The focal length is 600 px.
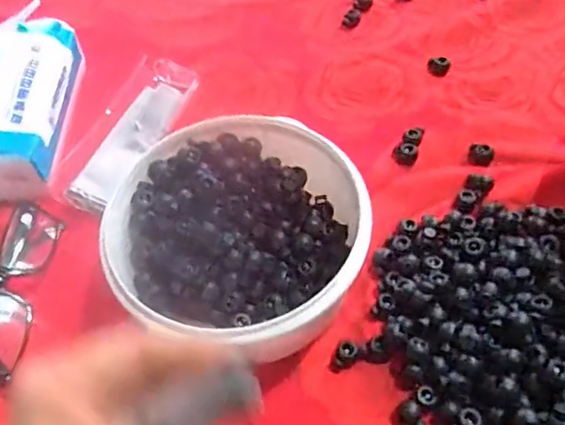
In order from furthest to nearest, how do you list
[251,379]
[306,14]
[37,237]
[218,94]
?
[306,14] → [218,94] → [37,237] → [251,379]

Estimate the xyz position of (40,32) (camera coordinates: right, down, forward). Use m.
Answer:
(-0.208, -0.155, 0.518)

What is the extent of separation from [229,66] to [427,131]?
0.194 meters

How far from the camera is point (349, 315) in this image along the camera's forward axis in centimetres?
40.3

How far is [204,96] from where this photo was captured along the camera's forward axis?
53.2 centimetres

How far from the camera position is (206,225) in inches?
14.94

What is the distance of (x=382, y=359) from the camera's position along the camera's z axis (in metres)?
0.381

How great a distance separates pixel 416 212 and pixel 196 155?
168 mm

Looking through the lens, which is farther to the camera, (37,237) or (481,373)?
(37,237)

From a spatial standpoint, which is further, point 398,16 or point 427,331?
point 398,16

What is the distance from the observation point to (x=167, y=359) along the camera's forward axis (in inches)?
9.57

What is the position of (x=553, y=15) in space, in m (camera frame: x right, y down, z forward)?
(0.251, -0.182, 0.557)

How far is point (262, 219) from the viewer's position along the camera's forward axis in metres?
0.405

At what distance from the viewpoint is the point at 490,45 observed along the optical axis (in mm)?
545

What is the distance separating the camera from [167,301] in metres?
0.379

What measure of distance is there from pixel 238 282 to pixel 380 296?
9.8 centimetres

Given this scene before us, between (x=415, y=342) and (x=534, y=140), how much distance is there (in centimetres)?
20.5

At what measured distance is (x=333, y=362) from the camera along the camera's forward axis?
1.265 feet

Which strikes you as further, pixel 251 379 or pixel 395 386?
pixel 395 386

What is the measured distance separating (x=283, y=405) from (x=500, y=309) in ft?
0.481

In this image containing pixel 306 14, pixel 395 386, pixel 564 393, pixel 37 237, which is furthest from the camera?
pixel 306 14

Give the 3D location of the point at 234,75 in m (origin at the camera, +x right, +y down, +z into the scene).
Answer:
(-0.044, -0.125, 0.549)

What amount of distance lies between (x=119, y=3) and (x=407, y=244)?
0.398 metres
